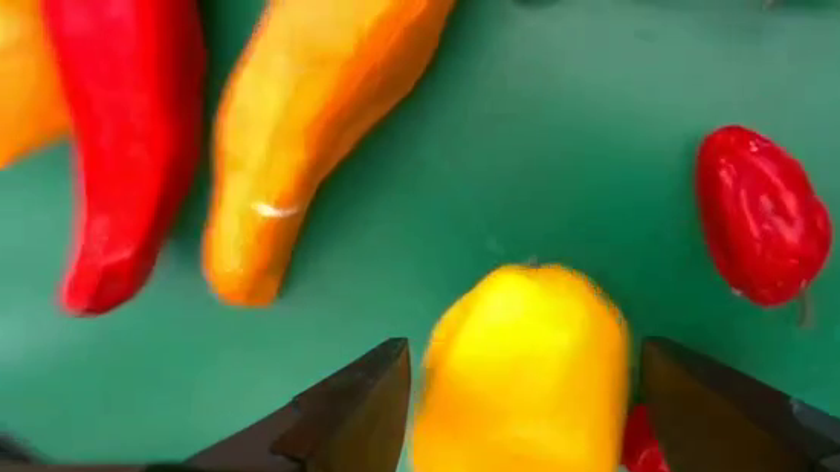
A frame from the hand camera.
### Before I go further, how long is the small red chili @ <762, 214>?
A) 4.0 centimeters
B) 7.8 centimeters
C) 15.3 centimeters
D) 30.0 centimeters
A) 4.0 centimeters

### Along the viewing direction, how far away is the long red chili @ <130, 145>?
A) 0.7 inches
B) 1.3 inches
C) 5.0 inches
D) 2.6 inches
C) 5.0 inches

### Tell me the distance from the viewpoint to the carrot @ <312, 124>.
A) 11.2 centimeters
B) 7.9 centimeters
A) 11.2 centimeters

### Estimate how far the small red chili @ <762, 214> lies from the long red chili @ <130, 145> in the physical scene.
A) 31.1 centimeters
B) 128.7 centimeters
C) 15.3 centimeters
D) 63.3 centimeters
C) 15.3 centimeters

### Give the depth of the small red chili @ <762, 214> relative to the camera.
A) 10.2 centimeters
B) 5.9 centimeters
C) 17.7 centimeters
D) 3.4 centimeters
A) 10.2 centimeters

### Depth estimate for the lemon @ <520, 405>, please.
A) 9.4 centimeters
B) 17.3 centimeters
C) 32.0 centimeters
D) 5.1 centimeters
A) 9.4 centimeters

